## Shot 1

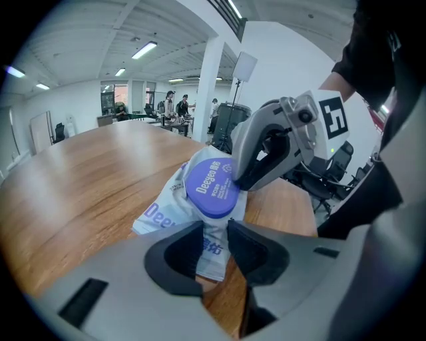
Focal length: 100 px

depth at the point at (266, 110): 3.8 inches
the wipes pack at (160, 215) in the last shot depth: 3.8 inches
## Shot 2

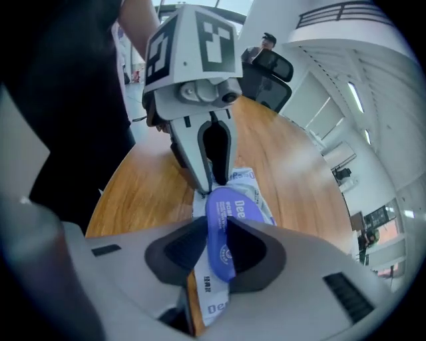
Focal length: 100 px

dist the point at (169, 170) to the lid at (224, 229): 4.9 inches
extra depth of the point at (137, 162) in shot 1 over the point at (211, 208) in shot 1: 3.3 inches
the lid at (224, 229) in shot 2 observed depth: 4.5 inches
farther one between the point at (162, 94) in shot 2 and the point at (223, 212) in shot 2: The point at (223, 212) in shot 2
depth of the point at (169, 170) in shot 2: 6.3 inches
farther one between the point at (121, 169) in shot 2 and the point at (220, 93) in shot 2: The point at (121, 169) in shot 2
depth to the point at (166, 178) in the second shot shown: 6.0 inches
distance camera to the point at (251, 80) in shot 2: 25.5 inches
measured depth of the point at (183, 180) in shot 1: 4.9 inches
